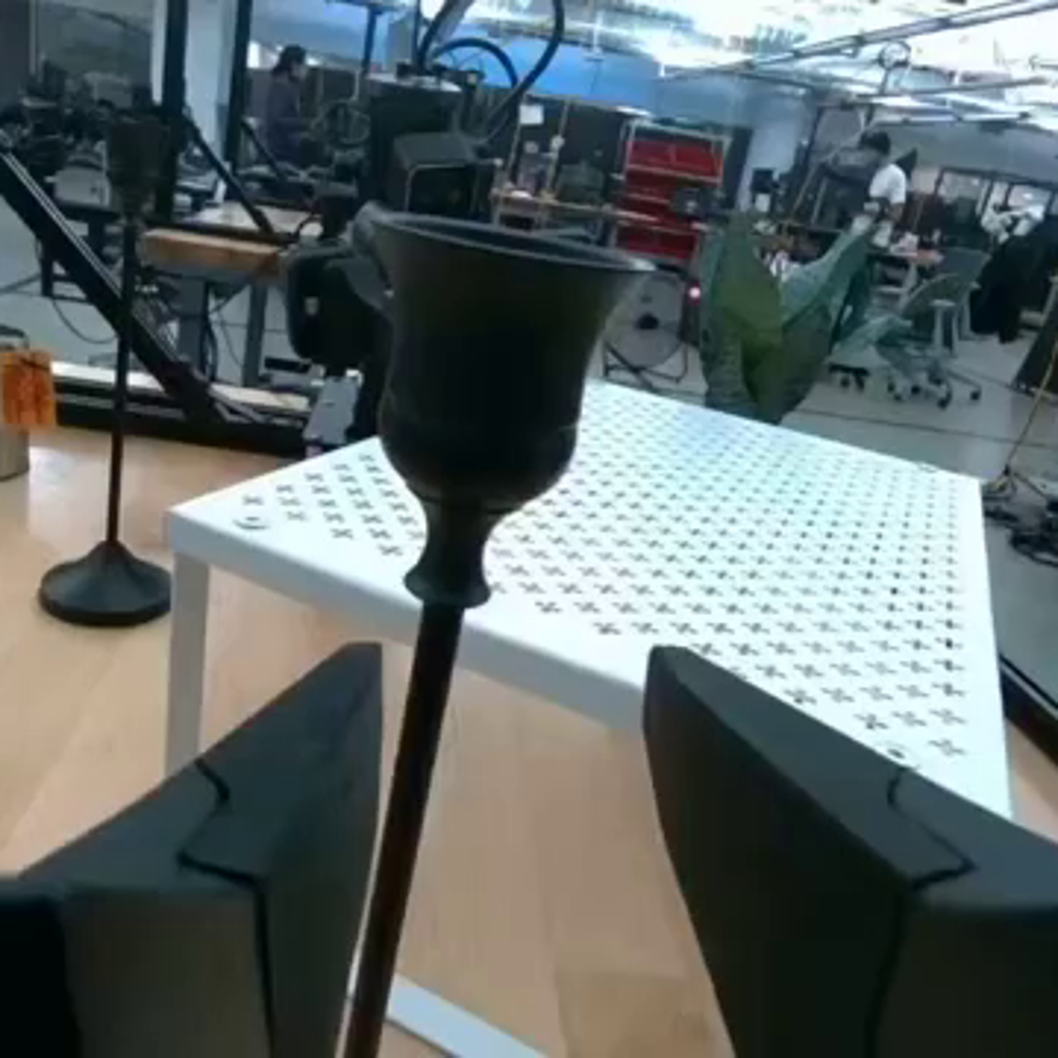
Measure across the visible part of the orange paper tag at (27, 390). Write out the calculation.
Actual span ≈ 4.8 cm
Edges: (27, 351), (27, 427)
Apparent span = 427 − 351 = 76 px
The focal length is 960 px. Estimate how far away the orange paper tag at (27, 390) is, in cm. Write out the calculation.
Depth = focal length × actual span ÷ apparent span = 960 × 4.8 ÷ 76 = 60.6 cm
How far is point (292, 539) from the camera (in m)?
0.261
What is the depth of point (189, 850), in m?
0.062
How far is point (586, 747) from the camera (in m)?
0.431
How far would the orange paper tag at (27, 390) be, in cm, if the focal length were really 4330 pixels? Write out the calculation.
Depth = focal length × actual span ÷ apparent span = 4330 × 4.8 ÷ 76 = 273.5 cm
